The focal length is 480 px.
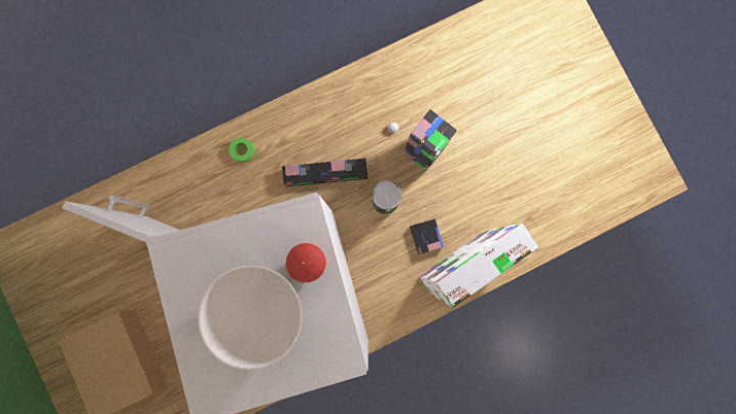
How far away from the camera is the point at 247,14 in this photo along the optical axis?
212.6cm

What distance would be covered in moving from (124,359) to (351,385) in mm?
1072

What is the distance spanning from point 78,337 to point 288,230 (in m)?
0.60

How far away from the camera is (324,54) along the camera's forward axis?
2.11 meters

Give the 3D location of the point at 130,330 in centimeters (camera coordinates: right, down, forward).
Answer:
(-54.0, 28.1, 110.4)

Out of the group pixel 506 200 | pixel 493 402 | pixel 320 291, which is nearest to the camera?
pixel 320 291

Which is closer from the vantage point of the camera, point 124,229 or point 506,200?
point 124,229

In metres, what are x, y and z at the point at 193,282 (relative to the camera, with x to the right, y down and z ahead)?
(-0.310, 0.135, 0.861)

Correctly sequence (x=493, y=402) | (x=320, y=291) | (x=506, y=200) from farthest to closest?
(x=493, y=402)
(x=506, y=200)
(x=320, y=291)

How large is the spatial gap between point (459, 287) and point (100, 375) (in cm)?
82.3

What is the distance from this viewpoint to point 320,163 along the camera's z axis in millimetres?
1171

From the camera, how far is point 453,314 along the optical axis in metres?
1.98

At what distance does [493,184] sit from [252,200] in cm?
60.2

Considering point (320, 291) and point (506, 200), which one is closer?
point (320, 291)

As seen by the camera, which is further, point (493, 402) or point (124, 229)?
point (493, 402)

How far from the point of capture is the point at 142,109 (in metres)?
2.08

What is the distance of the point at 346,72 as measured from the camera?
4.038 ft

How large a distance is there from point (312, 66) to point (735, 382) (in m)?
2.25

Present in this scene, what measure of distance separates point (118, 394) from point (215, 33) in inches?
61.71

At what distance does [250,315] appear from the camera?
2.789 feet

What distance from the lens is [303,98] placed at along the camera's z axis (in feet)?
4.02

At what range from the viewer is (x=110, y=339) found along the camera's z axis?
108.6cm

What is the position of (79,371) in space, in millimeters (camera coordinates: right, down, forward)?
(-640, 365, 1079)
